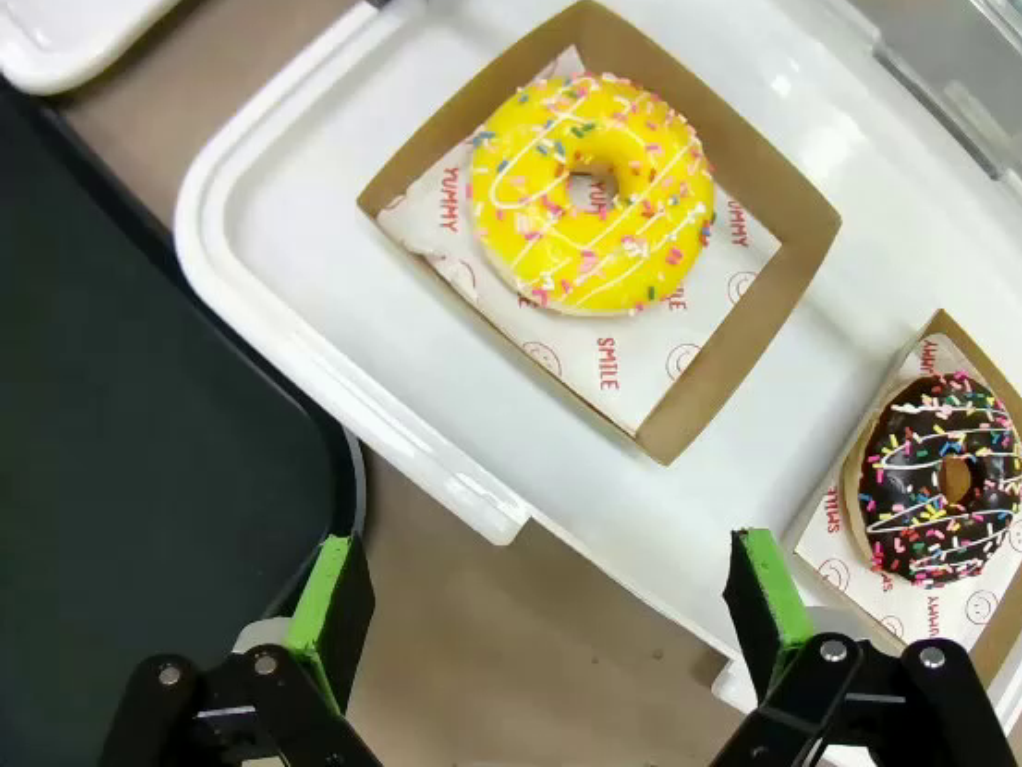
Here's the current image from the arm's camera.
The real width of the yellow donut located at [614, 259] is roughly 8.7 centimeters.
